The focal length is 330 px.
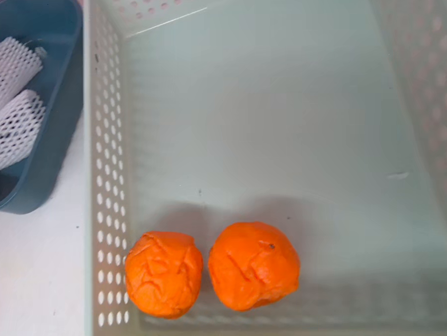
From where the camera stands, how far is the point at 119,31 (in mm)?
377

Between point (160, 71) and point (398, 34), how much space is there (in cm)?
20.3

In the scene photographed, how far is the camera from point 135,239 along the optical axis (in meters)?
0.317

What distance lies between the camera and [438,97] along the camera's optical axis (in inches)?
11.11

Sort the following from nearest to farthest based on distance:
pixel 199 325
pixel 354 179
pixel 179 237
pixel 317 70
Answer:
pixel 179 237 → pixel 199 325 → pixel 354 179 → pixel 317 70

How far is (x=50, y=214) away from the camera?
0.335 metres

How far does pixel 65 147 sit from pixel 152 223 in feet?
0.443

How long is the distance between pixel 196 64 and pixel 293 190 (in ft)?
0.512

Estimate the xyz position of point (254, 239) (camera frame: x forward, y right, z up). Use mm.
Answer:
(258, 18, -48)

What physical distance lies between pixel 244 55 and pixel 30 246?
0.299 m

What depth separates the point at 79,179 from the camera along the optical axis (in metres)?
0.346

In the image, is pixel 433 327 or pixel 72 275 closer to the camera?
pixel 433 327

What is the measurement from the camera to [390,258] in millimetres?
298

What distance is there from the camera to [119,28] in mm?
374

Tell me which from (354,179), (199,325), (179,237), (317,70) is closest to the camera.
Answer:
(179,237)

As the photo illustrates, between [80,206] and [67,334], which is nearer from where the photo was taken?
[67,334]

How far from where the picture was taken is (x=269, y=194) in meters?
0.321

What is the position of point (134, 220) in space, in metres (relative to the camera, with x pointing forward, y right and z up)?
(0.321, -0.088, -0.049)

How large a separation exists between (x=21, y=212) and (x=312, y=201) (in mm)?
285

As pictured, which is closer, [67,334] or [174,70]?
[67,334]

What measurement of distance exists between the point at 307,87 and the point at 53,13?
0.964 ft

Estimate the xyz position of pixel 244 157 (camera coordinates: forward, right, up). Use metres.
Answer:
(0.334, 0.015, 0.009)

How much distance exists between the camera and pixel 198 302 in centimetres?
29.5
